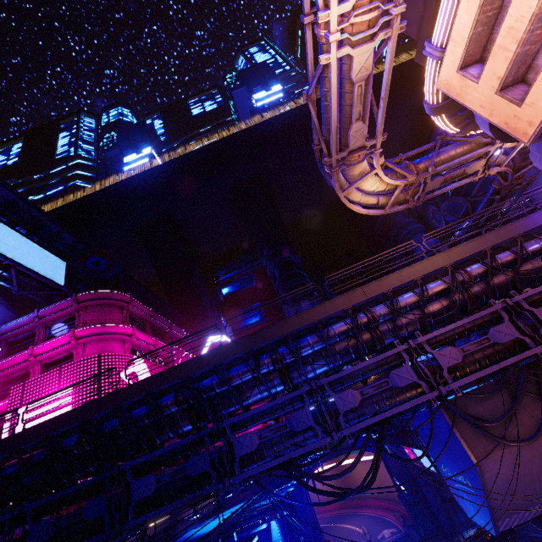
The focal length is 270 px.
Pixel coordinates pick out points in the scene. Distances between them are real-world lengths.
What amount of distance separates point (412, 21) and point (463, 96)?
8.03 meters

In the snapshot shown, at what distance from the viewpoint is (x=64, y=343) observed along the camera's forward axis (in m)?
29.3

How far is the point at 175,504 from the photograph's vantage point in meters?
11.6

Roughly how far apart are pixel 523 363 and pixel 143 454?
1816cm

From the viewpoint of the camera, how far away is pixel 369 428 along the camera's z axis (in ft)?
39.5

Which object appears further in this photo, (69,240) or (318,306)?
(69,240)

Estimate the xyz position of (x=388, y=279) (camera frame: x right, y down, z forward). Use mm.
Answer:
(5457, 414, 12609)

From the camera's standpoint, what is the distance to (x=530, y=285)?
13875mm

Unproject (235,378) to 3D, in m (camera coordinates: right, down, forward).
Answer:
(-1.71, 5.14, 12.90)

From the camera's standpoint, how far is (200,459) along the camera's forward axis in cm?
1223

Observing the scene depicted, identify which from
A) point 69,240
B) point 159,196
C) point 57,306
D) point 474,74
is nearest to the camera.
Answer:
point 474,74

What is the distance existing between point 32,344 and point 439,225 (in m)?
59.2

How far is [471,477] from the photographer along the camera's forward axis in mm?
13766

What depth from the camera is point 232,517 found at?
1259 cm

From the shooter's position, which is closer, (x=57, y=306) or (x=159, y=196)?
(x=57, y=306)

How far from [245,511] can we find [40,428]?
10734 millimetres

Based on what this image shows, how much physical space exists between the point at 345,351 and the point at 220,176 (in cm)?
5770

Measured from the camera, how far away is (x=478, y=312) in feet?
44.1

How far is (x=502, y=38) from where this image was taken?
604 cm

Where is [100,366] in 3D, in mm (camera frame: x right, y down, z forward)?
(-16510, 9218, 26219)

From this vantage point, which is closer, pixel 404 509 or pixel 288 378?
pixel 288 378

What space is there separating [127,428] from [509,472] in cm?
1851

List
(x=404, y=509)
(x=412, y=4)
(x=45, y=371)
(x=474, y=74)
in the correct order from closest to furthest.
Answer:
1. (x=474, y=74)
2. (x=412, y=4)
3. (x=45, y=371)
4. (x=404, y=509)
